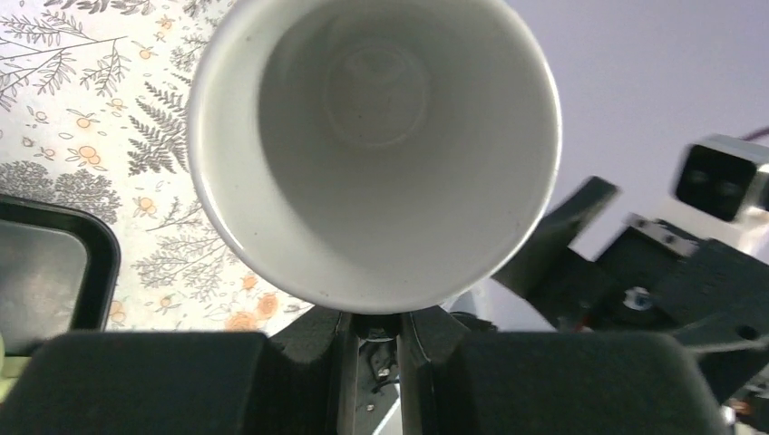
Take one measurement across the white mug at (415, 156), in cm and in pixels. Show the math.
Physical size ≈ 7.0 cm
Edges: (189, 156), (559, 156)
Size in pixels = 559 - 189 = 370 px
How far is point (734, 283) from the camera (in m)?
0.207
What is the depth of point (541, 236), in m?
0.255
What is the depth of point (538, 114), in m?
0.077
